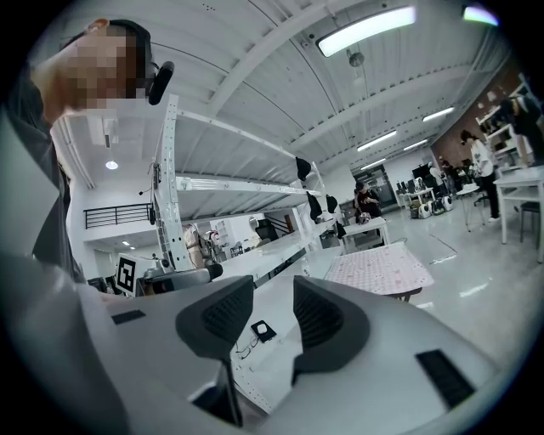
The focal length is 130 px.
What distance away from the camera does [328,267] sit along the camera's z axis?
115.8 cm

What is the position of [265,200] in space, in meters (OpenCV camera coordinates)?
(-0.074, -0.132, 1.170)

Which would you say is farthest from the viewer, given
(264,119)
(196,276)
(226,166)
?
(264,119)

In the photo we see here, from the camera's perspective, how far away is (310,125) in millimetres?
2196

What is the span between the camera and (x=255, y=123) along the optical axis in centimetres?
183.0

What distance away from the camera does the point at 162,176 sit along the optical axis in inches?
14.10

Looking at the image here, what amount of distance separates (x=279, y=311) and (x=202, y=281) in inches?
30.44

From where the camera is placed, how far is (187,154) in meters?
0.752

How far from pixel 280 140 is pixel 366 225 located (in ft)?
7.508

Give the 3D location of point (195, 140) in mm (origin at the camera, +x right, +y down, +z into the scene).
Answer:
(-493, -470, 666)

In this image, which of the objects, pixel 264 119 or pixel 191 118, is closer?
pixel 191 118

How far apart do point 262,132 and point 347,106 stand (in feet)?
5.539

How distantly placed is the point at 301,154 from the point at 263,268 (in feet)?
10.721

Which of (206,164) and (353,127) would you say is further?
(353,127)

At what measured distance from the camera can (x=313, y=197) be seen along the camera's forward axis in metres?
1.195

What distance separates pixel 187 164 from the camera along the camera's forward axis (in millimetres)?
860

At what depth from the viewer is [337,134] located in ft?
8.648
